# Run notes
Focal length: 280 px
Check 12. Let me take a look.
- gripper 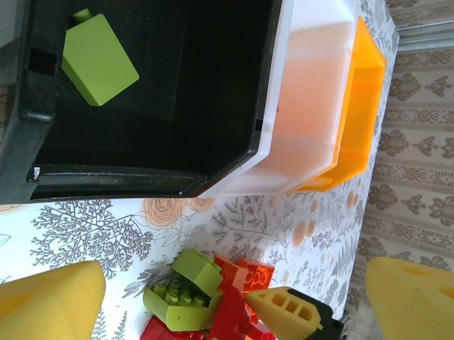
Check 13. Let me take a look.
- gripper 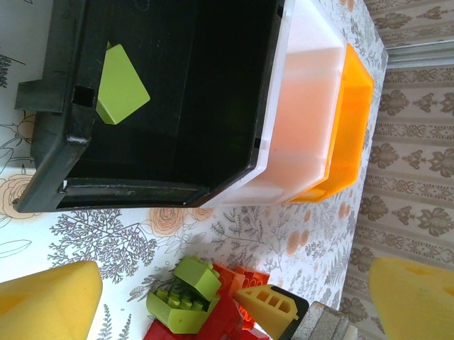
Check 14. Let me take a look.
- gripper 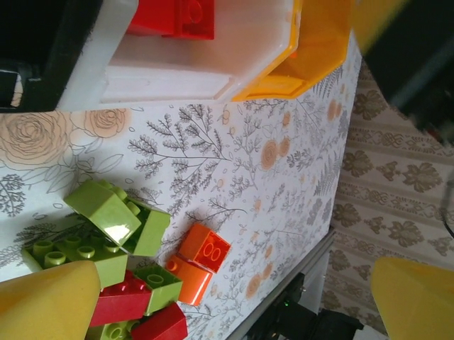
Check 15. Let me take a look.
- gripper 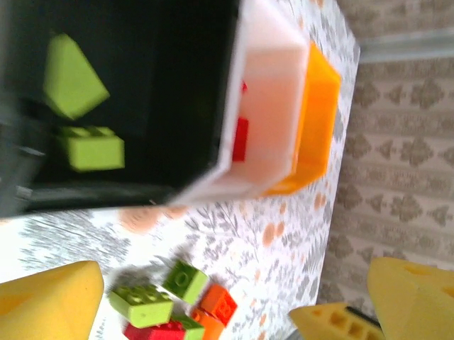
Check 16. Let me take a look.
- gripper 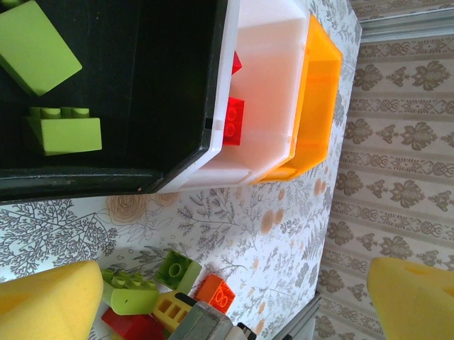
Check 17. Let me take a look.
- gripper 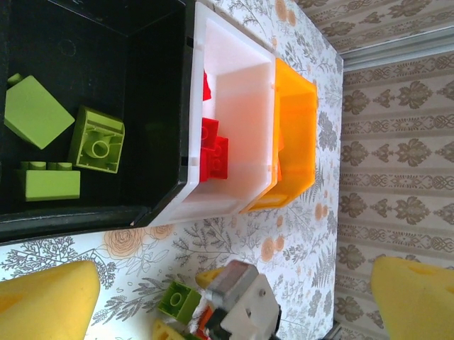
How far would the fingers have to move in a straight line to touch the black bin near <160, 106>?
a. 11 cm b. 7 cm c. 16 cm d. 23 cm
c
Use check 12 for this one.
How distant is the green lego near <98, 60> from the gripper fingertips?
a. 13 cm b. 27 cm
a
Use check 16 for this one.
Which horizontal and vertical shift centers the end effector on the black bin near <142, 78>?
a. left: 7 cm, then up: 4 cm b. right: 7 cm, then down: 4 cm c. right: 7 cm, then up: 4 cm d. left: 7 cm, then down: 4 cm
a
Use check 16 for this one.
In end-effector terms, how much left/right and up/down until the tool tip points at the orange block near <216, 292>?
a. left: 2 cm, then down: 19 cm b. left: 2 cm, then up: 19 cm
a
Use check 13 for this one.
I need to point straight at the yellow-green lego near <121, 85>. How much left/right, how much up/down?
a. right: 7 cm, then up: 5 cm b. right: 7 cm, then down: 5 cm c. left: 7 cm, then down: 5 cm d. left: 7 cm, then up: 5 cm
d
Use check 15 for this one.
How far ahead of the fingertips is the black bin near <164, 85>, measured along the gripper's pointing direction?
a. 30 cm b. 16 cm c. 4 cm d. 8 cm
b
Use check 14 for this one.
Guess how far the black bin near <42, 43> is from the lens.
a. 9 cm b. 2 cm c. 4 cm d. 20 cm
a
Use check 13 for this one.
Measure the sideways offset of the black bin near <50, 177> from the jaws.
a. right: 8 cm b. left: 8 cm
b
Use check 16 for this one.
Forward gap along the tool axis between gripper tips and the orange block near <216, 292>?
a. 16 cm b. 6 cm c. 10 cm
a
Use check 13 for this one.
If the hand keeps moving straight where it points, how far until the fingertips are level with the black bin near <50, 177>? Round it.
3 cm
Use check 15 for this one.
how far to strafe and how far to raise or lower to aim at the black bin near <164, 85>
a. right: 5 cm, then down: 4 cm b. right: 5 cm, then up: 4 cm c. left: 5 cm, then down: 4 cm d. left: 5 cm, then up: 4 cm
d
